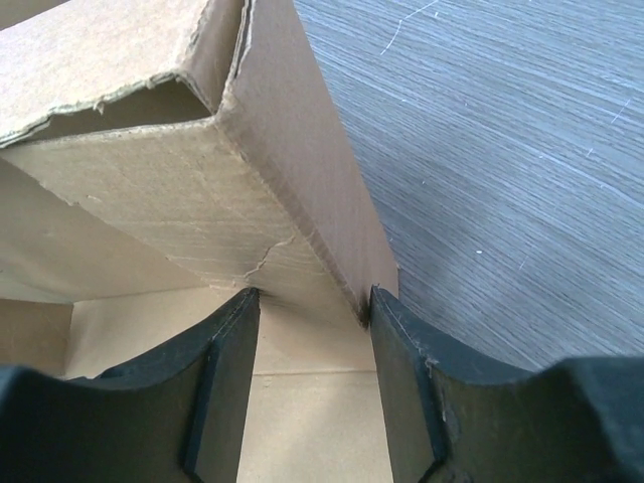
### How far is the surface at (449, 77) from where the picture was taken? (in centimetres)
Roughly 25.1 centimetres

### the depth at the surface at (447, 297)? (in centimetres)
Roughly 22.1 centimetres

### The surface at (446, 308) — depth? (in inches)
Roughly 8.6 inches

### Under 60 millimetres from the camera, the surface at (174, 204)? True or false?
False

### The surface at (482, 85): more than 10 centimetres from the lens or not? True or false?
True

